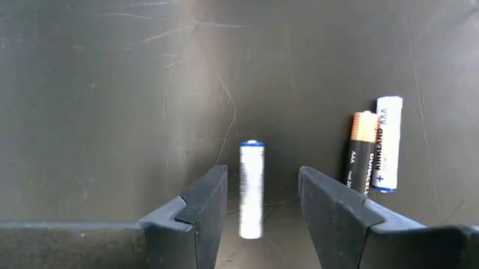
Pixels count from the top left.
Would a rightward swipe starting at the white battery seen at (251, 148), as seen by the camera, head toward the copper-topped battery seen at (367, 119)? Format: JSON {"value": "yes"}
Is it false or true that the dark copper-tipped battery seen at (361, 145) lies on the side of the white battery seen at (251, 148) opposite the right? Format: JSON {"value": "false"}
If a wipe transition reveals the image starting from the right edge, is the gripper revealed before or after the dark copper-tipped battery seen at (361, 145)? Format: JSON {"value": "after"}
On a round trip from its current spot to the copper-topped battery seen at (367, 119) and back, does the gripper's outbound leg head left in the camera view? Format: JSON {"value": "no"}
